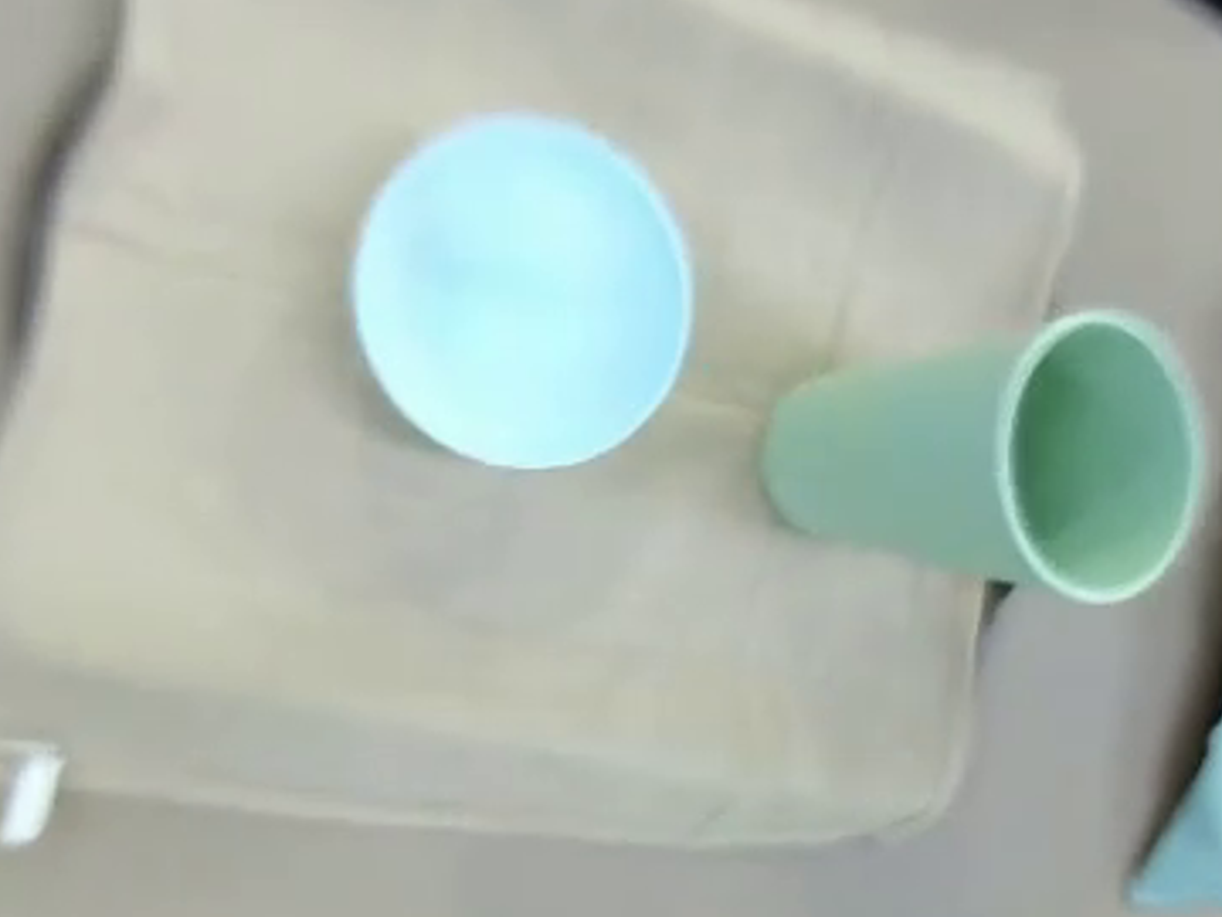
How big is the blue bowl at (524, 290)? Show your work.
Real size: about 11.6 cm
Opposite edges: (351, 292), (694, 292)
Size in the image = 694 - 351 = 343 px
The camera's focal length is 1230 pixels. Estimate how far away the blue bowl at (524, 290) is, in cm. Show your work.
Depth = focal length * real size / size in the image = 1230 * 11.6 / 343 = 41.6 cm
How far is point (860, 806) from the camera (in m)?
0.509
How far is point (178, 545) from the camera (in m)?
0.391
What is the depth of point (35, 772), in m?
0.386
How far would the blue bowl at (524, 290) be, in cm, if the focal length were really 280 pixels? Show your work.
Depth = focal length * real size / size in the image = 280 * 11.6 / 343 = 9.5 cm
